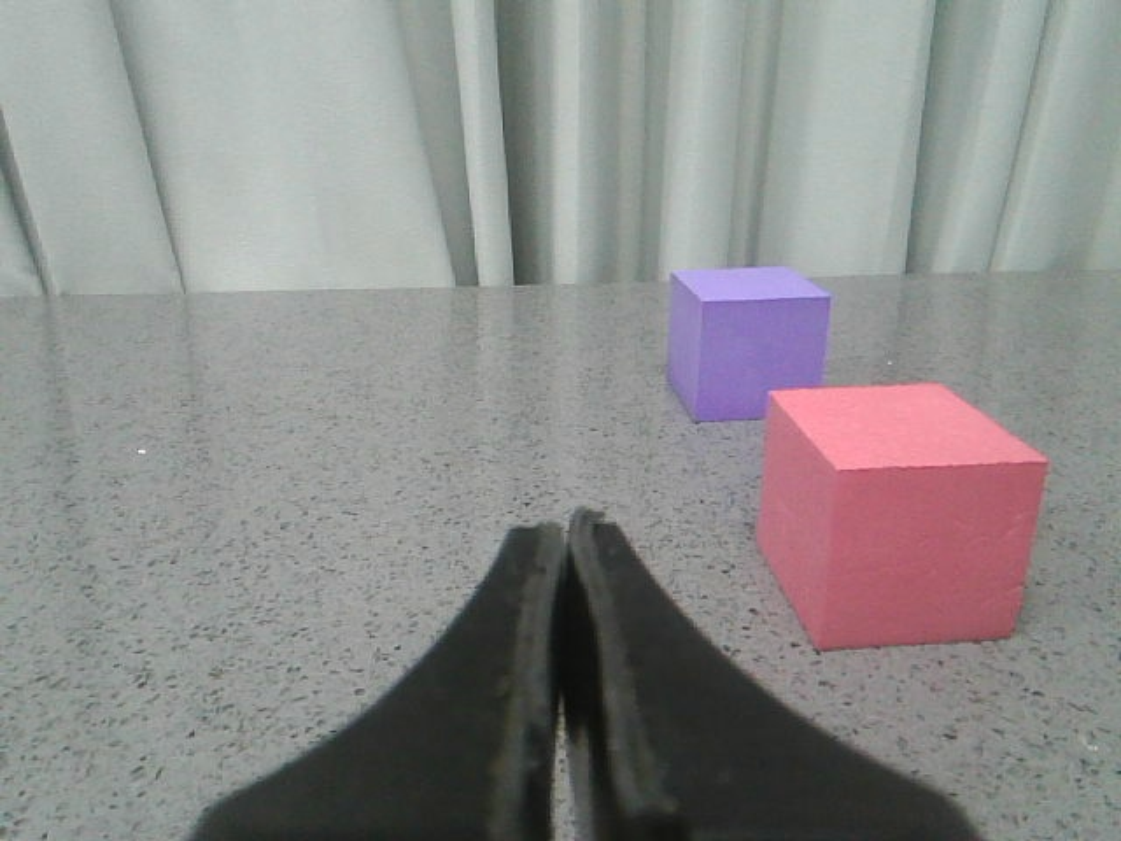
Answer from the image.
Q1. If the purple cube at (748,337) and the pink-red cube at (895,514) were slid sideways until both sat on one line of sight from the camera, which would be hidden behind the other, the purple cube at (748,337) or the pink-red cube at (895,514)?
A1. the purple cube

Q2. If the robot turned its wrist camera as little as possible so that the pink-red cube at (895,514) ended up dead centre, would it turn left or right?
A2. right

Q3. If the image is covered over from the top downward, is the pink-red cube at (895,514) hidden before the purple cube at (748,337)?
A3. no

